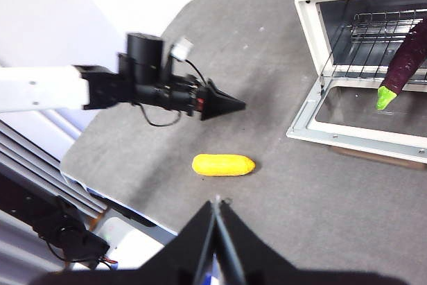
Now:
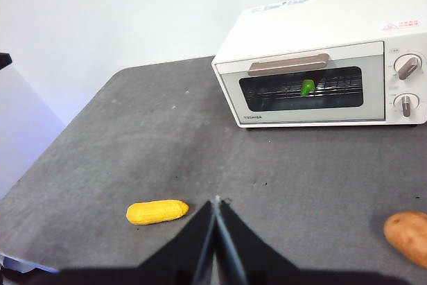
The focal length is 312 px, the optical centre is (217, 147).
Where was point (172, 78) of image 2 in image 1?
[245, 11]
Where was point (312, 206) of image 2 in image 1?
[400, 182]
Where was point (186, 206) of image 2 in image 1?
[252, 164]
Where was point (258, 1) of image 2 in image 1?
out of view
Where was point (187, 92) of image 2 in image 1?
[262, 29]
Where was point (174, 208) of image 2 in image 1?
[239, 164]
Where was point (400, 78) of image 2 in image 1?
out of view
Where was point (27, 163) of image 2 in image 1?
hidden
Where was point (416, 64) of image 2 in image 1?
out of view
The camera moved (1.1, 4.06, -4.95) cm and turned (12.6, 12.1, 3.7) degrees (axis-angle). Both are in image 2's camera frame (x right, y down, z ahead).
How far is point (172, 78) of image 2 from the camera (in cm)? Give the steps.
Match in image 1: (245, 11)
Lens distortion: small
Corrected for the turn = (245, 11) rotated by (-12.6, -12.1, -3.7) degrees = (173, 87)
Disparity in y = 87 - 78 = 9 px, too small to triangulate
Estimated depth ~ 104.2 cm
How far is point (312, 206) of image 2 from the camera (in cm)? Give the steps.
Match in image 1: (400, 182)
Lens distortion: small
Corrected for the turn = (400, 182) rotated by (-12.6, -12.1, -3.7) degrees = (330, 238)
Disparity in y = 238 - 206 = 32 px
Pixels from centre = 238 - 147 = 91 px
Depth = (focal length * move down - pixels from centre * move ahead) / disparity = (312 * 4.06 - 91 * (-4.95)) / 32 = (1266.72 - (-450.45)) / 32 = 1717.17 / 32 = 53.7 cm
